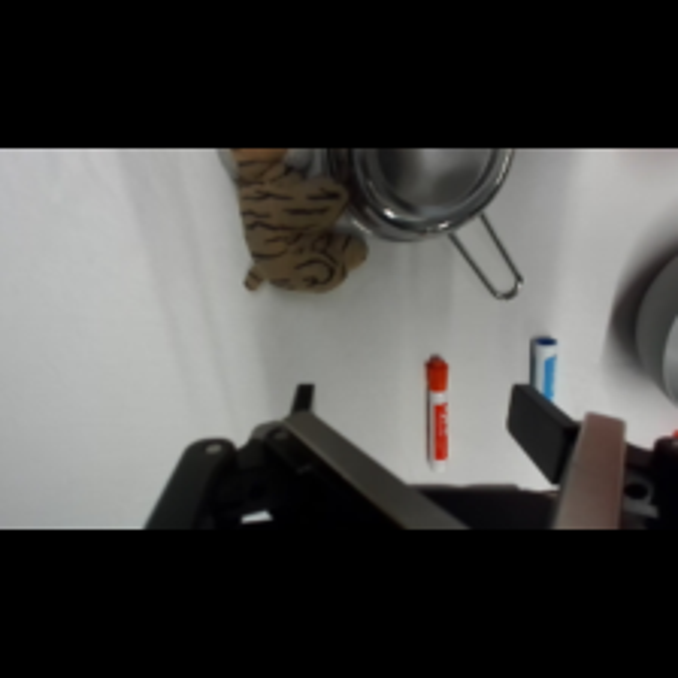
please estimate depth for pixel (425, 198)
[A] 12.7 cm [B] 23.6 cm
B
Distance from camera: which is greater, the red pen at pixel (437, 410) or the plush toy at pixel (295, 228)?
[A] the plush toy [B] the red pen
B
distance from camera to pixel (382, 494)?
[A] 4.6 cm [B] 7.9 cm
B
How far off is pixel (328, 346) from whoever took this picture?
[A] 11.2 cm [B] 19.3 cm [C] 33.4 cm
C
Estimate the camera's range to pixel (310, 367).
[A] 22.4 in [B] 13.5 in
B
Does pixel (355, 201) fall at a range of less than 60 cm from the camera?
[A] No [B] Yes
B
